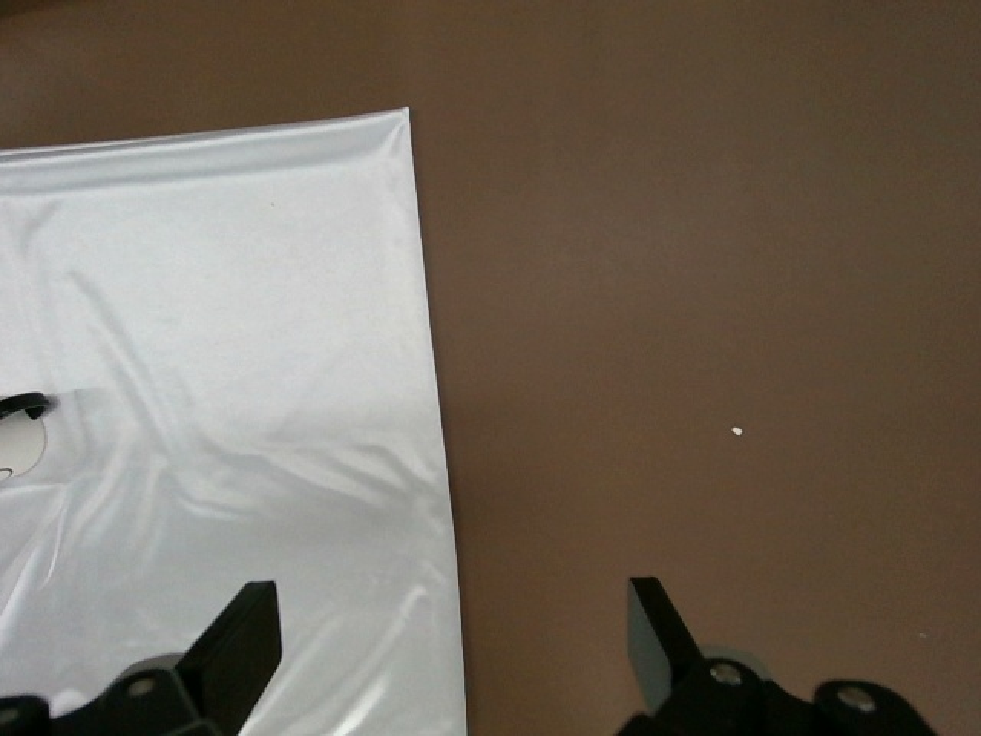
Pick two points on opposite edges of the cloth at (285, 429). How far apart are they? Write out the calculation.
Physical span ≈ 42.5 cm
Edges: (48, 441), (438, 422)
Span in pixels = √((438 − 48)² + (441 − 422)²) = 390 px
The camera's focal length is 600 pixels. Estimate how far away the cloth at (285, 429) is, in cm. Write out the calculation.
Distance = focal length × physical span ÷ span in pixels = 600 × 42.5 ÷ 390 = 65.4 cm
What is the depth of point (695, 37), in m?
0.567
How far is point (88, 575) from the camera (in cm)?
64.4
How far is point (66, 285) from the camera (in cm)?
61.7
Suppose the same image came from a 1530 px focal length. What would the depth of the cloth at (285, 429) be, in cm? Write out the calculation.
Distance = focal length × physical span ÷ span in pixels = 1530 × 42.5 ÷ 390 = 166.7 cm
